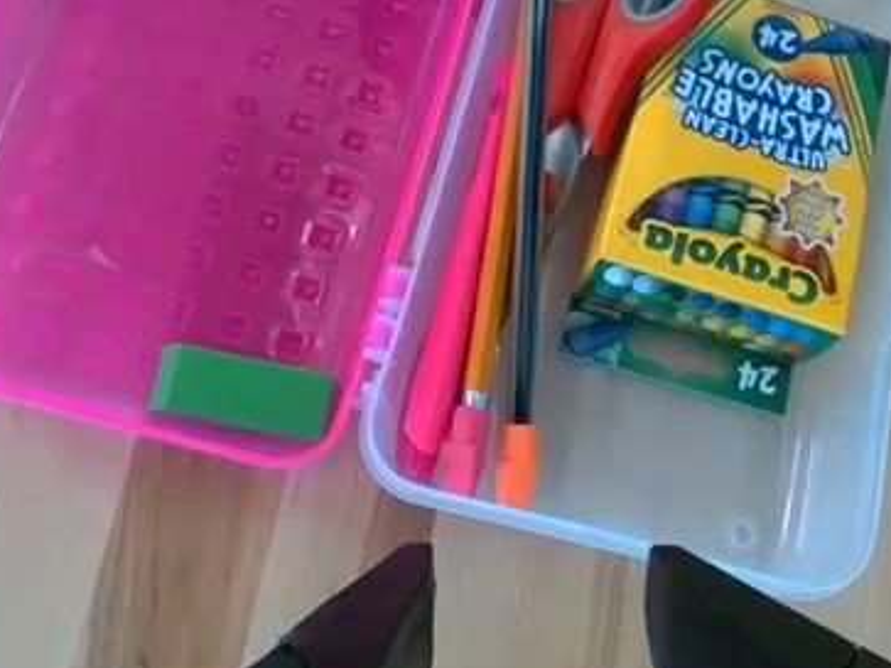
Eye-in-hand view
The tiny green eraser sideways from the fingers: how far in meters? Number only. Count right as positive.
=> -0.081
Does the yellow-green crayon box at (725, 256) appear on the right-hand side relative to the gripper?
=> Yes.
Sideways adjustment for the pink tray-like lid in meters? Number only. Use signs: + is right.
=> -0.114
Could you estimate how far the pink tray-like lid is from the camera in meters? Number only.
=> 0.236
Up or down in the image to point at the pink tray-like lid?
=> up
Along the viewing direction, how far away is the tiny green eraser in meters? Number only.
=> 0.217
Please estimate how far the yellow-green crayon box lies ahead of the gripper tips along its pointing axis. Answer in meters. Number only.
=> 0.123
